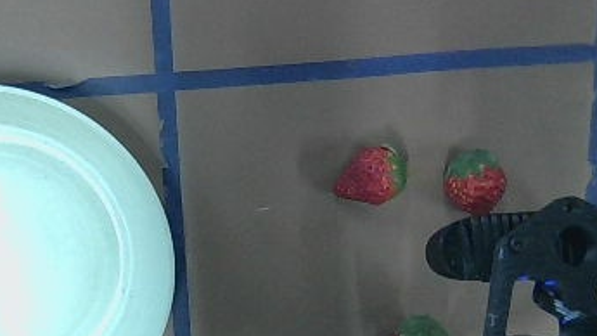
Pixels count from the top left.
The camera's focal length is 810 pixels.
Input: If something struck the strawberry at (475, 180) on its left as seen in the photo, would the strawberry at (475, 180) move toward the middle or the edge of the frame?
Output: The edge.
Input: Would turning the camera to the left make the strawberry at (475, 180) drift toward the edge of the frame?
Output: Yes.
